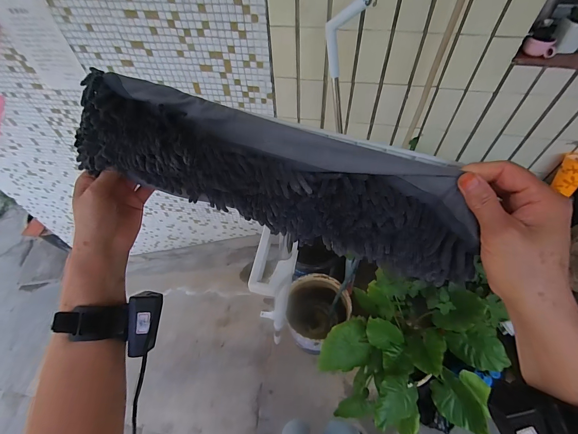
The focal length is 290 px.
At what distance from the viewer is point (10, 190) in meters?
1.65

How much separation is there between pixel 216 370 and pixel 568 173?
165.3 centimetres

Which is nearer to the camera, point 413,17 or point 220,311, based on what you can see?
point 413,17

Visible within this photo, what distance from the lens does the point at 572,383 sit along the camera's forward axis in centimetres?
22.3

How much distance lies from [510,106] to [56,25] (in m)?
1.41

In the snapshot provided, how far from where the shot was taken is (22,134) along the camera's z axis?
4.485ft

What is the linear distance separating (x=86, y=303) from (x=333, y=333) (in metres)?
0.87

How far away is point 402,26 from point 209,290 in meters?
1.70

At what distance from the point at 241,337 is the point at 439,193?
144.2cm

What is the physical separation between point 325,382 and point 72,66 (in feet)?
5.32

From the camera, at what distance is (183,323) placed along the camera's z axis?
1717 mm

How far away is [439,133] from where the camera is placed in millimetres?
992

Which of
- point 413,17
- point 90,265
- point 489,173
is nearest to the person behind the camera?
point 489,173

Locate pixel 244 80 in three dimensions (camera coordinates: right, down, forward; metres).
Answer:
(-0.148, -0.453, 0.978)

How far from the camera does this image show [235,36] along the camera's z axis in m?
0.87

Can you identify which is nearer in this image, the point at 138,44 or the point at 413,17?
the point at 413,17

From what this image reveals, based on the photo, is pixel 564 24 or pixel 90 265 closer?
pixel 90 265

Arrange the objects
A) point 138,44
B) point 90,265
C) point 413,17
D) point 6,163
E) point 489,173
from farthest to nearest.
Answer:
point 6,163 > point 138,44 > point 413,17 > point 90,265 > point 489,173

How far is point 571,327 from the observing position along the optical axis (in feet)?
0.71

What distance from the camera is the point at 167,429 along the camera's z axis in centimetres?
142.2

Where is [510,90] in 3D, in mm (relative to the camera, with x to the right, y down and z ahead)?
(647, -367, 859)

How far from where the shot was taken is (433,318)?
106.5cm

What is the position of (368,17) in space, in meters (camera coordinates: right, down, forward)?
(0.211, -0.529, 0.781)
